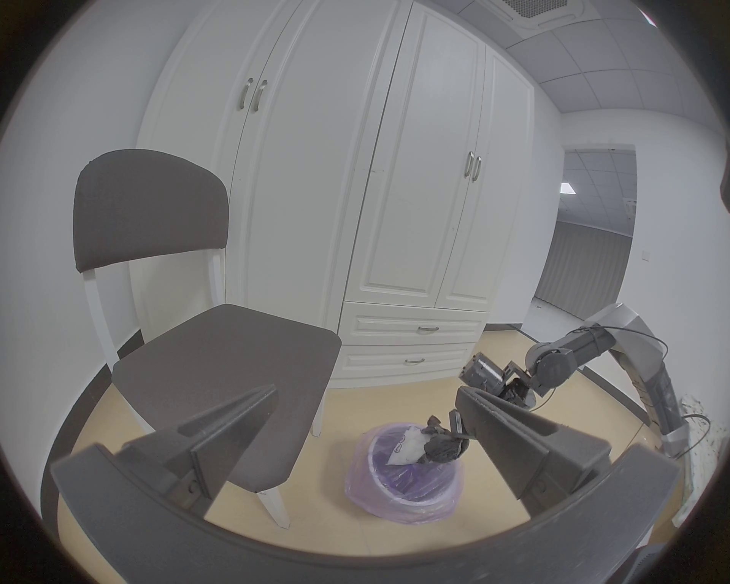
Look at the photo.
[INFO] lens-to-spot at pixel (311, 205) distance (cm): 55
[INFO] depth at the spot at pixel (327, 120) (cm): 46
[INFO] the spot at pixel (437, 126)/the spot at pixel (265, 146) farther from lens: spot at pixel (437, 126)
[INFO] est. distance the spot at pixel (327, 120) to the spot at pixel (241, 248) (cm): 46
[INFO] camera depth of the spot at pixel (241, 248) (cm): 53
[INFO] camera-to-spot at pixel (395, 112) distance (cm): 50
